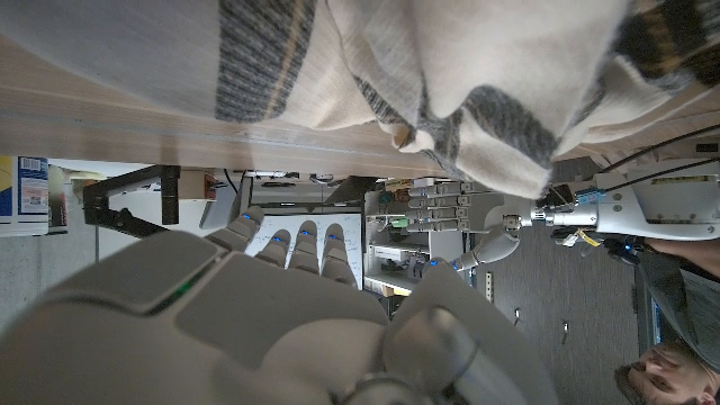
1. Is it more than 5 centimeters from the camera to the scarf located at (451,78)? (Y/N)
Y
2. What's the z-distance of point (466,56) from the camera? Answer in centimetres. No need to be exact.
approx. 8 centimeters
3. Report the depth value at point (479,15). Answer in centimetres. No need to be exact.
approx. 6 centimeters
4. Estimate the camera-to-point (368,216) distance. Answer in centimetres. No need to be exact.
approx. 255 centimeters
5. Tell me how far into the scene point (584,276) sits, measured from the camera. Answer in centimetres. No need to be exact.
approx. 155 centimeters
